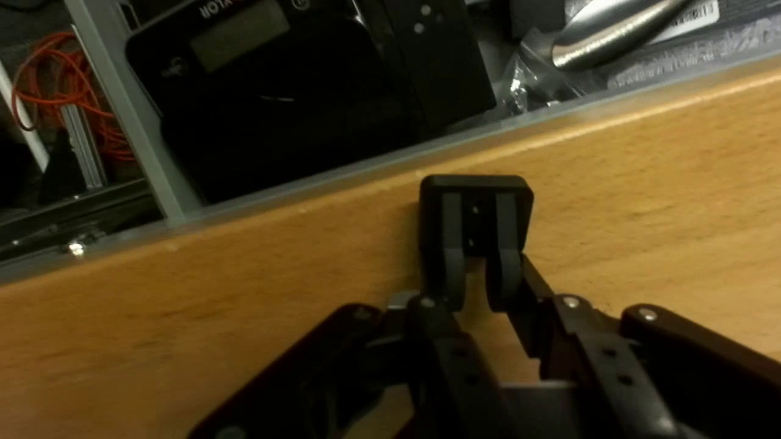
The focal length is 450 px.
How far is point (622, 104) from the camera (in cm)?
17.9
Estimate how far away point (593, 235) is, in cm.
18.3
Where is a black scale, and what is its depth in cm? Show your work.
Pixel: (299, 86)
Edges: (161, 115), (468, 22)
Span in pixels = sqrt((468 - 161)^2 + (115 - 22)^2) = 321 px
Physical span ≈ 20.1 cm
Depth = focal length * physical span / span in pixels = 450 * 20.1 / 321 = 28.2 cm
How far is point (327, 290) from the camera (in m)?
0.202
